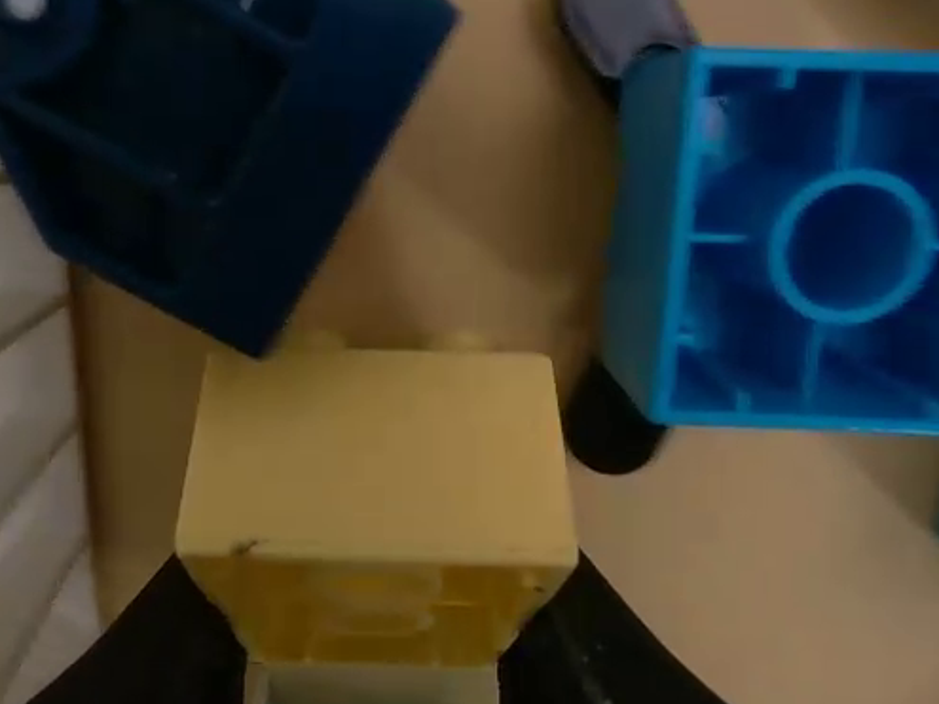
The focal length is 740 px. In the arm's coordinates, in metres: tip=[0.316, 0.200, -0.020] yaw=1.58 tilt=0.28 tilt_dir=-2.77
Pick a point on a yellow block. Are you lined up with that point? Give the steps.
Yellow block: pixel (374, 460)
Where the gripper would land: (372, 545)
Gap right in the image ≈ 0.003 m
Gap up in the image ≈ 0.023 m
Image right, in the arm's axes = (cos(yaw), sin(yaw)) = (cos(1.58), sin(1.58)) = (-0.009, 1.000)
Image up, in the arm's axes = (-sin(yaw), cos(yaw)) = (-1.000, -0.009)
Move = gap right × image right + gap up × image up = 0.003 × (-0.009, 1.000) + 0.023 × (-1.000, -0.009) = (-0.023, 0.003) m
Goal = tip + move = (0.316, 0.200) + (-0.023, 0.003) = (0.293, 0.203) m
Length of the move = √((-0.023)² + 0.003²) = 0.023 m
Lined up (within 0.02 m)? 0.023 ≥ 0.02, so no
